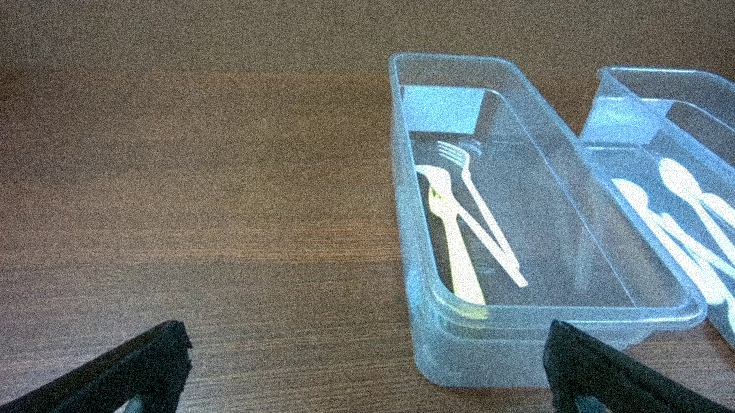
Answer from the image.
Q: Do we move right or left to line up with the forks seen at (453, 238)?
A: Right.
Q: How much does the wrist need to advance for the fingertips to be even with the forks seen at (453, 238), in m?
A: 0.205m.
